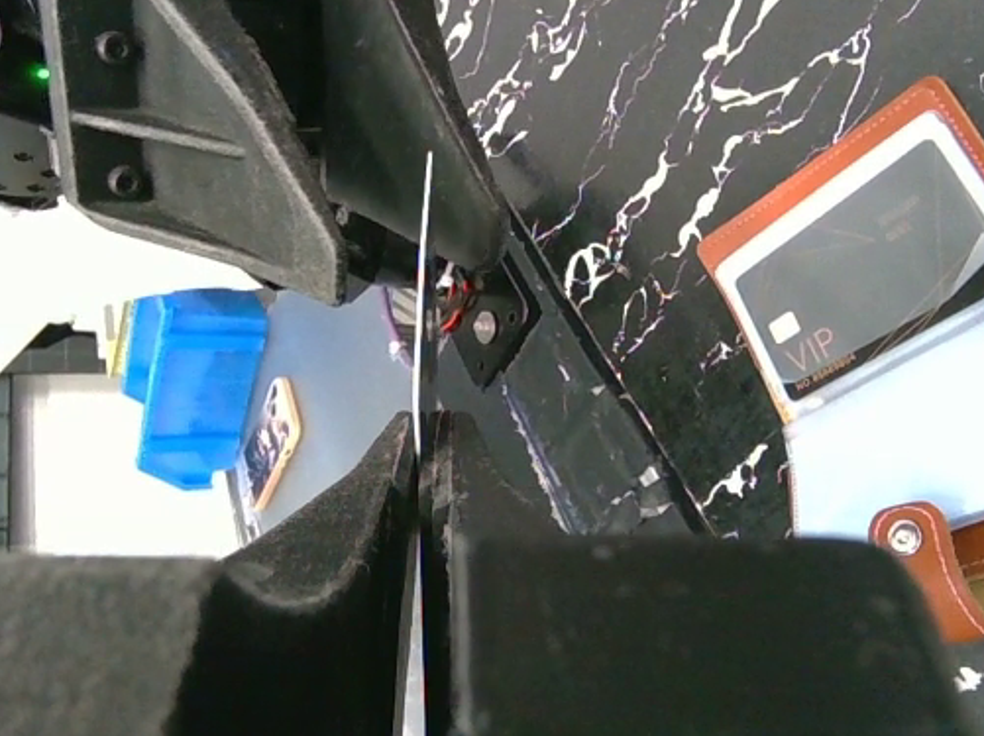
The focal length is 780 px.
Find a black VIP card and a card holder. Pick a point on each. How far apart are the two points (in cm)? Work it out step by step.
Black VIP card: pixel (906, 254), depth ≈ 24.8 cm
Card holder: pixel (910, 313), depth ≈ 24.6 cm
Offset across the image ≈ 1.9 cm
Depth offset = 24.8 - 24.6 = 0.2 cm
Distance = sqrt(offset across the image^2 + depth offset^2) = sqrt(1.9^2 + 0.2^2) = 1.9 cm
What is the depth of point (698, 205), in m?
0.34
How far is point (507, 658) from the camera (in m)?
0.03
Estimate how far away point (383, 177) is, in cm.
17.9
